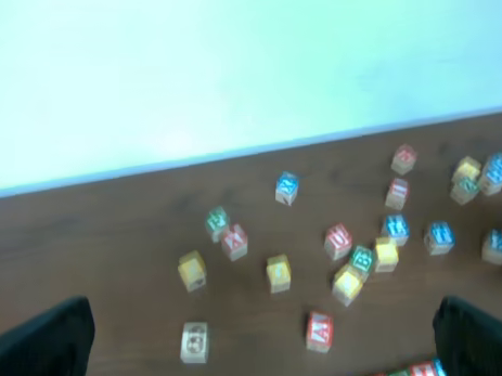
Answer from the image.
Need depth of the yellow cube at [191, 266] from the camera. Answer in millimeters.
Answer:
approx. 516 mm
How should I move, left or right, to get my gripper in line with the yellow cube at [191, 266]?
Answer:
left
